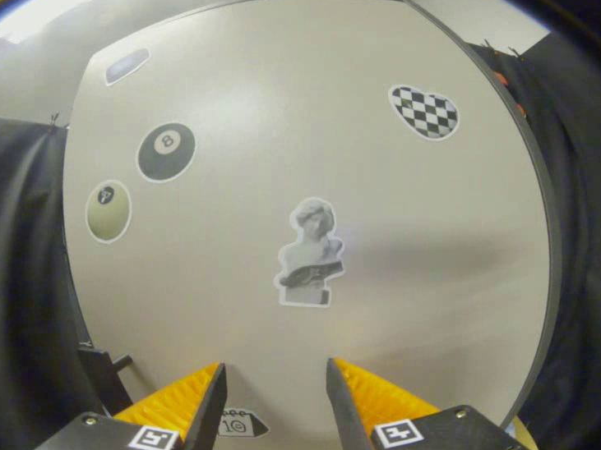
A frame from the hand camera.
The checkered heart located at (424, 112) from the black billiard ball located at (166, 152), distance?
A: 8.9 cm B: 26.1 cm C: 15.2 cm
C
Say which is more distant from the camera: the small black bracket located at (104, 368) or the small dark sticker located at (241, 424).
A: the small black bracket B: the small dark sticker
B
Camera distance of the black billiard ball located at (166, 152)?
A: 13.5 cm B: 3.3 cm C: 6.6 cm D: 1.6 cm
A
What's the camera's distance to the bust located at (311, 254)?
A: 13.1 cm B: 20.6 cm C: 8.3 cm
A
